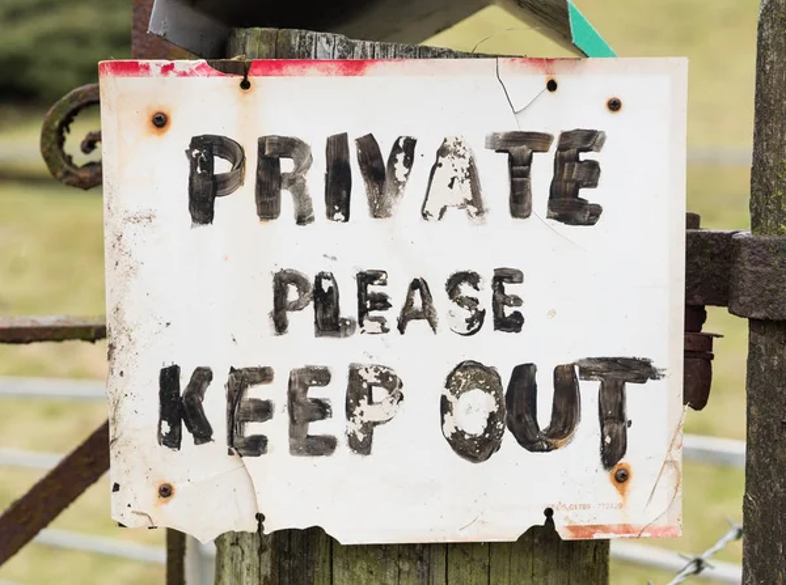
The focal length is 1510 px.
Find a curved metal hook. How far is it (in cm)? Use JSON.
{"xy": [58, 139], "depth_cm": 92.2}
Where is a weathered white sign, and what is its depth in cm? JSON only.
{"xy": [396, 295], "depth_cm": 75.8}
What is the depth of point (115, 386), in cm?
76.6
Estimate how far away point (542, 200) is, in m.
0.761
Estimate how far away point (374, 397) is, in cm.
76.1
